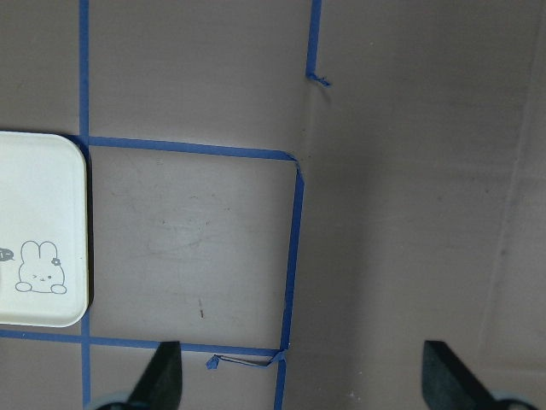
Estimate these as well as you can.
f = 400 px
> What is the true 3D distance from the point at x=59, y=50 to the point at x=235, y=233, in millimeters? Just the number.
271
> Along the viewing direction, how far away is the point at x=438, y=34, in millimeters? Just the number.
417
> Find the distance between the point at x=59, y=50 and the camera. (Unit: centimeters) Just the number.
42
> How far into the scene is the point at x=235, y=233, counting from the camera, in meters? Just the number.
0.46
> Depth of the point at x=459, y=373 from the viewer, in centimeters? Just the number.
12
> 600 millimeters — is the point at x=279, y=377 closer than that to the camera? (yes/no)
Yes.
